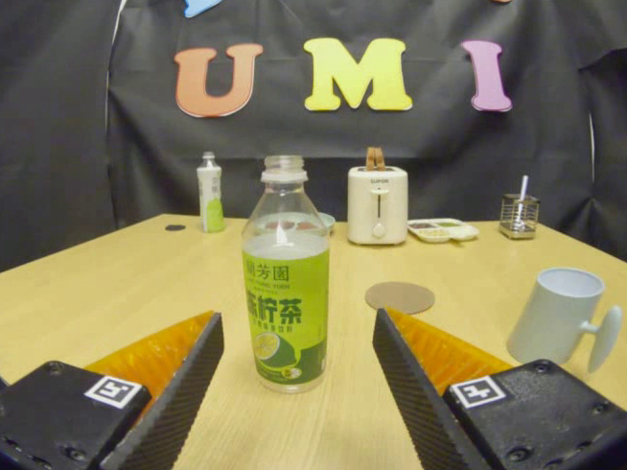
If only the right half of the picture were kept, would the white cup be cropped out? No.
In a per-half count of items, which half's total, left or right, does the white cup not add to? Left.
